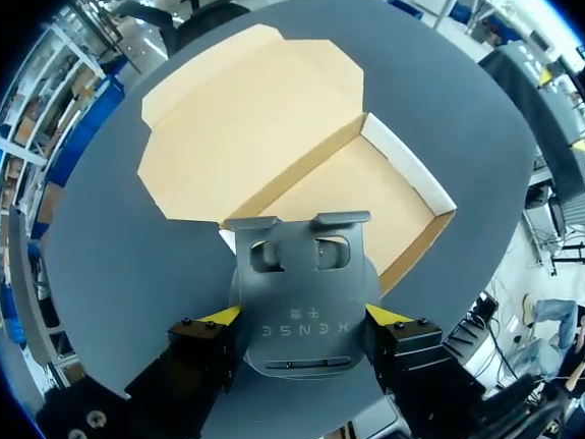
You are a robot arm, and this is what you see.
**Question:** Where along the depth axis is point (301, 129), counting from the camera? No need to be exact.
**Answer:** 0.20 m

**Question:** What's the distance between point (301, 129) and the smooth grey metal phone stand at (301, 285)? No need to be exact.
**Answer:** 0.16 m

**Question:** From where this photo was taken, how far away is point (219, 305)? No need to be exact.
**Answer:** 0.22 m

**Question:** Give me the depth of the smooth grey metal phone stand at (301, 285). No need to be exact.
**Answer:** 0.10 m

